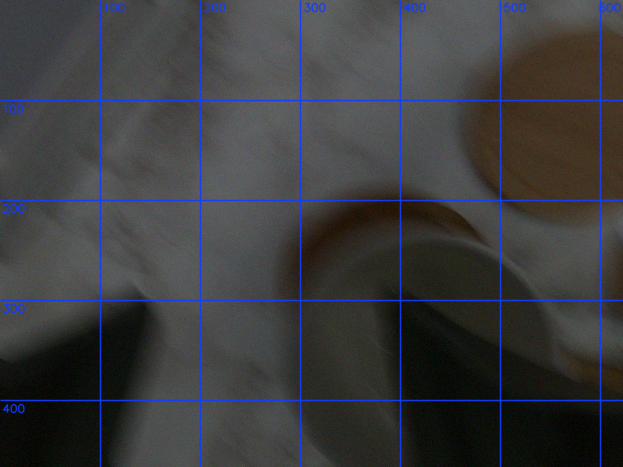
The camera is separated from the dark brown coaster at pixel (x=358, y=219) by 10 in.
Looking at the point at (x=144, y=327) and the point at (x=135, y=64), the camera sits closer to the point at (x=144, y=327).
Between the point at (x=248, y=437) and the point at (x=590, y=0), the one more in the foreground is the point at (x=590, y=0).
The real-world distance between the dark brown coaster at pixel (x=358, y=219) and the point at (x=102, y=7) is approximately 8 in.
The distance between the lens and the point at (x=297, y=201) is 10 in.
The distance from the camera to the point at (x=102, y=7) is 10 in.
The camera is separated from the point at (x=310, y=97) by 10 in.
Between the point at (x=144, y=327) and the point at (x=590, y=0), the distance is 10 in.
